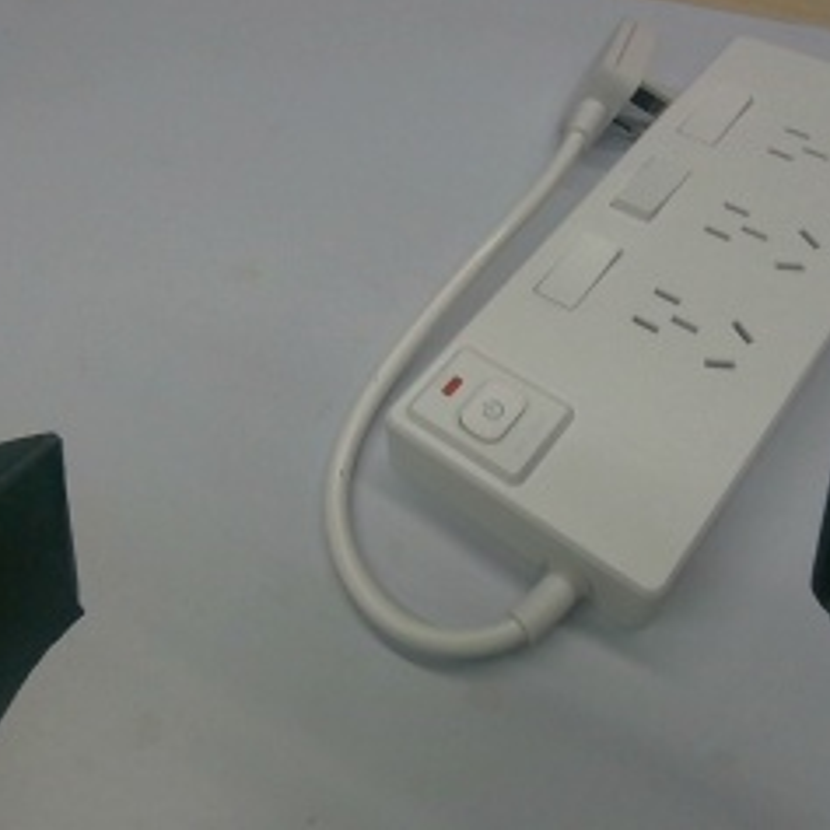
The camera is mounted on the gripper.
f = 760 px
If someone blew on the power strip from the side facing away from the middle of the photo, which way would it drift in the image, left or right? Answer in JSON.
Answer:
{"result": "left"}
If pixel rows were numbered from the bottom of the photo upward, which of the rectangular button seen at column 590, row 257 or the power strip would sit on a higher-numbered row? Answer in JSON.
Answer:
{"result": "the rectangular button"}
Which way should the power strip slide to reach the farther side edge of the photo, right or left? Answer in JSON.
Answer:
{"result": "left"}
